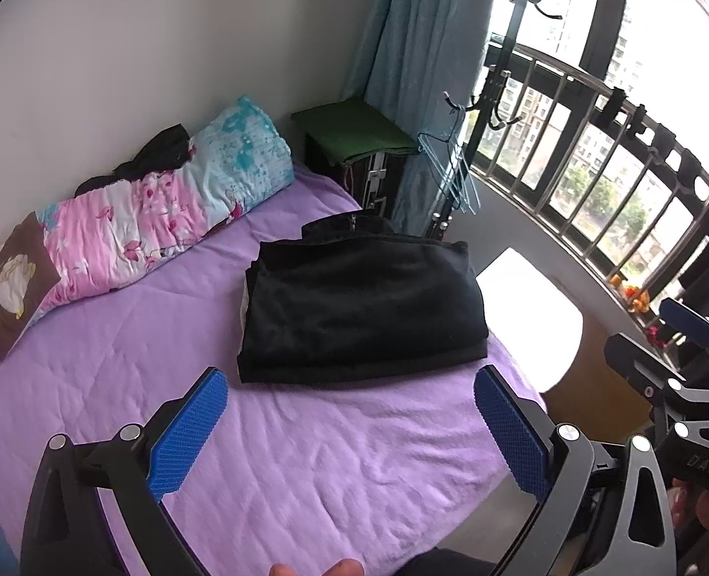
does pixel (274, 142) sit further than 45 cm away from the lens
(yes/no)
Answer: yes
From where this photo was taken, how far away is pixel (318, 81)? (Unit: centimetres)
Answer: approximately 110.8 cm
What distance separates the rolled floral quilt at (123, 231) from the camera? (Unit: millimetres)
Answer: approximately 716 mm
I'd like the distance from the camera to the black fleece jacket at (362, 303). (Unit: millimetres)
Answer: approximately 649 mm
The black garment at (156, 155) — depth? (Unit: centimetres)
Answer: approximately 82.3 cm
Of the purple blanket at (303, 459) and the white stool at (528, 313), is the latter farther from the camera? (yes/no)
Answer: yes
